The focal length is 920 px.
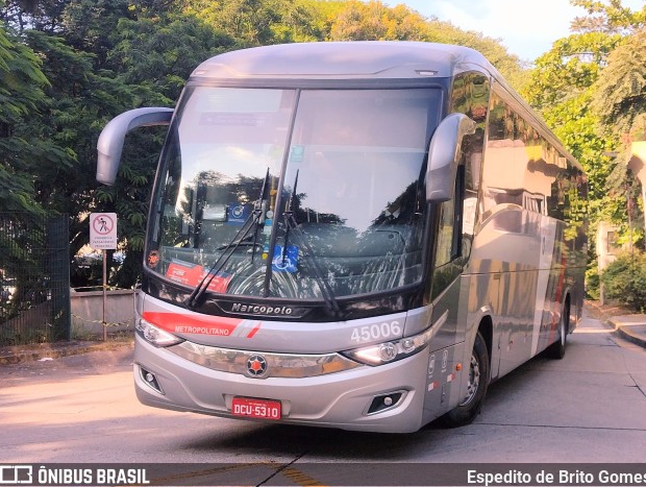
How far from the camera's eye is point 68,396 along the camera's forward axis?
1166cm

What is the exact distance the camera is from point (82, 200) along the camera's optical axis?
24.4 m

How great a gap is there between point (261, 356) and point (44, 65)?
17131mm

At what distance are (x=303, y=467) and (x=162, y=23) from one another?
2386 centimetres

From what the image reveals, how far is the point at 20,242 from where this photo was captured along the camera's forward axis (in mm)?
17482

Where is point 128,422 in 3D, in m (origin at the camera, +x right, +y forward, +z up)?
(-1.97, 9.30, -1.82)

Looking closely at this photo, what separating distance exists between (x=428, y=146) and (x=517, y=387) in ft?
19.5

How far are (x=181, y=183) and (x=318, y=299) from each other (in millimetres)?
1700

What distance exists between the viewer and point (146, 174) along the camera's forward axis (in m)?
23.8

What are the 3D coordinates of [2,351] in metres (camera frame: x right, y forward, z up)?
(-5.74, 16.42, -1.94)

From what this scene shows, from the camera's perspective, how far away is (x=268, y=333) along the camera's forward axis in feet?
23.4

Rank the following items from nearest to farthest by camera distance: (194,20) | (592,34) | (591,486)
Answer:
1. (591,486)
2. (194,20)
3. (592,34)

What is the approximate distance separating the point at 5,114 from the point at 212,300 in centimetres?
1175

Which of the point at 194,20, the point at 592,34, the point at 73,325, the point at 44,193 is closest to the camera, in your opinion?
the point at 73,325

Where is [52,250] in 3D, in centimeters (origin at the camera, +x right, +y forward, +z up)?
(-537, 1820, -14)

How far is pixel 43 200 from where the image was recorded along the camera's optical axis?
925 inches

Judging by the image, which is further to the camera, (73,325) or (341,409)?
(73,325)

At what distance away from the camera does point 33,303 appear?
17917mm

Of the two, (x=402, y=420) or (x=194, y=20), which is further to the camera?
(x=194, y=20)

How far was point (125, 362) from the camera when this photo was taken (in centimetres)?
1636

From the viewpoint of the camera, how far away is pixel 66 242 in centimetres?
1834

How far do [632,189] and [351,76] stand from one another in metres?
24.2

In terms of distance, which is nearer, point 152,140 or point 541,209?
point 541,209
